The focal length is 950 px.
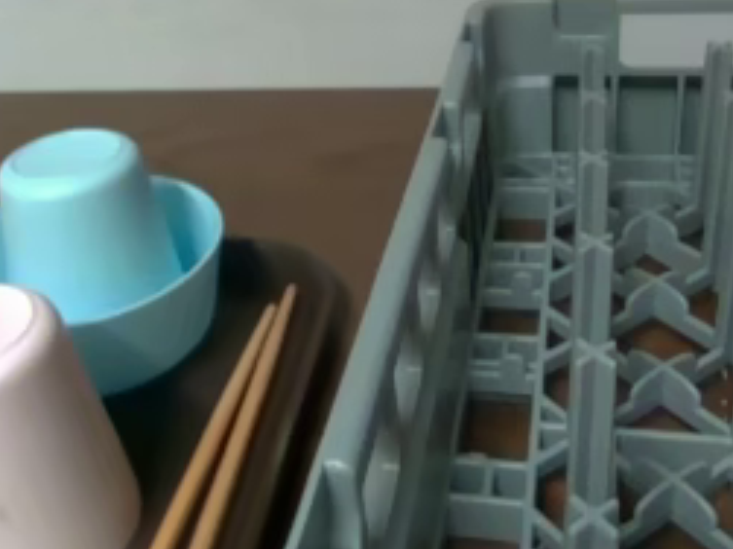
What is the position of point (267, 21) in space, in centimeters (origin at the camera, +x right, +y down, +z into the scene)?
(-6.5, -16.5, 60.7)

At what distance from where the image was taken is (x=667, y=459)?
31.2cm

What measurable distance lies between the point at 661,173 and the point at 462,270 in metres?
0.151

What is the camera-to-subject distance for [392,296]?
0.827 ft

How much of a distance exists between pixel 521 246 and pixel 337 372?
0.102m

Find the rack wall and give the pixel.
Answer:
[413, 360]

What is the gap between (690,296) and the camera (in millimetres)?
395

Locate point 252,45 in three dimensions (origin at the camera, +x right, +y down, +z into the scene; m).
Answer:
(-0.075, -0.152, 0.618)

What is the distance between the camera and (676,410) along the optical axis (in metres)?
0.328

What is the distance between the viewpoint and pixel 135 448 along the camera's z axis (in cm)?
34.9

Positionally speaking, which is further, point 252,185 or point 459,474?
point 252,185

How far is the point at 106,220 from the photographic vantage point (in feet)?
1.163

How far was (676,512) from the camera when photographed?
0.294 m

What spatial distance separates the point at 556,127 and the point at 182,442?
233 mm

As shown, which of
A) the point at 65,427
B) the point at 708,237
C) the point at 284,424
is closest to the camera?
the point at 65,427

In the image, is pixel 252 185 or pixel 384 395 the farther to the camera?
pixel 252 185

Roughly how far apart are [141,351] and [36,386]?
0.314 ft

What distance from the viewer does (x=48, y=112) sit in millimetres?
631

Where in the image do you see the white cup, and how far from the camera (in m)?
(4, 451), 0.268 m
